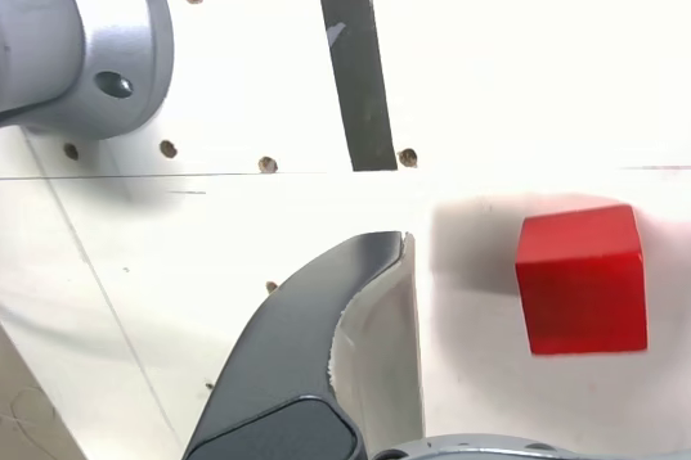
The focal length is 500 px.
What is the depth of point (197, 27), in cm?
19.8
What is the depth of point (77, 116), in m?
0.210
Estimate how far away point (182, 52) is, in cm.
20.5
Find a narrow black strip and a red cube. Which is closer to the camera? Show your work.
Narrow black strip: pixel (357, 72), depth ~ 19.0 cm
Red cube: pixel (582, 280), depth ~ 16.7 cm
Comparison: 16.7 < 19.0
Answer: red cube
